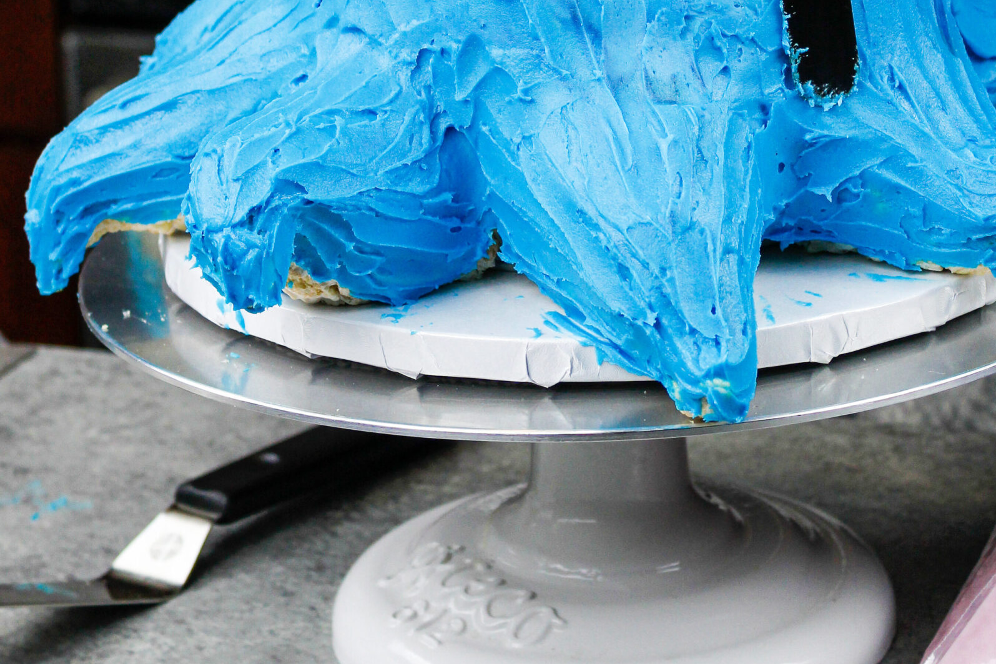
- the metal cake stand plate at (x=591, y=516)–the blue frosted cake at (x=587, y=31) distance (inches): 6.2
